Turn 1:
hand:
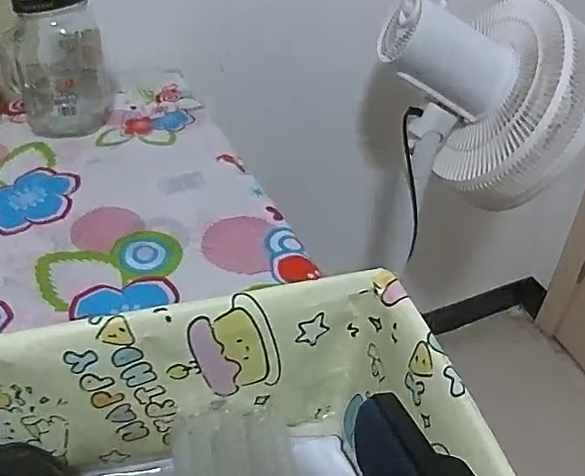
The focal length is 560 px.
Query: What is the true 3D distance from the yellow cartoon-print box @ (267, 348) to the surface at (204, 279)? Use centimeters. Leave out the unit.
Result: 14.8
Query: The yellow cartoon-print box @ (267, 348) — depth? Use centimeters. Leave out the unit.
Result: 20.3
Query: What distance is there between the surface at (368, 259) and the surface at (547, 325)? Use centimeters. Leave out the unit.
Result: 63.6
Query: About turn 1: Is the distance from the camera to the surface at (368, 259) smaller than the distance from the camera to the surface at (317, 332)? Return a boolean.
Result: false
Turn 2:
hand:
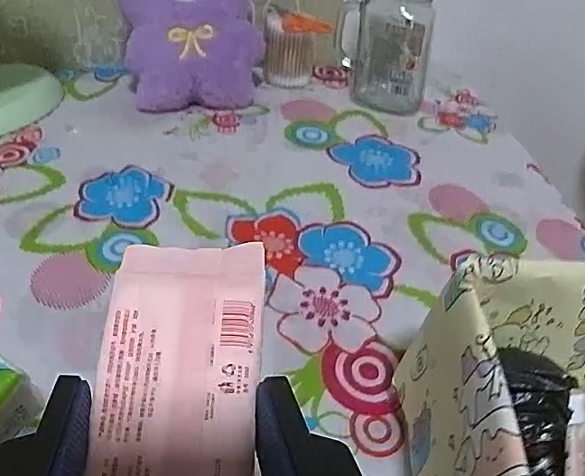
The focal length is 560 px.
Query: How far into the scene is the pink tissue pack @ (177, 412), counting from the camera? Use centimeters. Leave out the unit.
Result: 11.5
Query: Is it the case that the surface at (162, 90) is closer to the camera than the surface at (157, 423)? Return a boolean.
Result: false
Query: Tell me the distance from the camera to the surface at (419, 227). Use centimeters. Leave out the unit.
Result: 41.2
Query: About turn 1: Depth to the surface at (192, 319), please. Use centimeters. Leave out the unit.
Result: 18.7
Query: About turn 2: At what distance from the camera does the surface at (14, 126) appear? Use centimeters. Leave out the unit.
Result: 49.1
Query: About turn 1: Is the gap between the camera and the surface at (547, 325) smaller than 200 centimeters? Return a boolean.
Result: true
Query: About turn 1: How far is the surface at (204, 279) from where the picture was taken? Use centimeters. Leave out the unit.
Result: 34.4
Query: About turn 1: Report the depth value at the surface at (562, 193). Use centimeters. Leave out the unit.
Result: 114.3
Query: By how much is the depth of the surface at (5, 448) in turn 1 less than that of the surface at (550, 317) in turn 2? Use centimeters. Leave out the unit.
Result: 6.5
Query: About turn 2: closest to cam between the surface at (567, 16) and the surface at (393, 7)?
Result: surface at (393, 7)
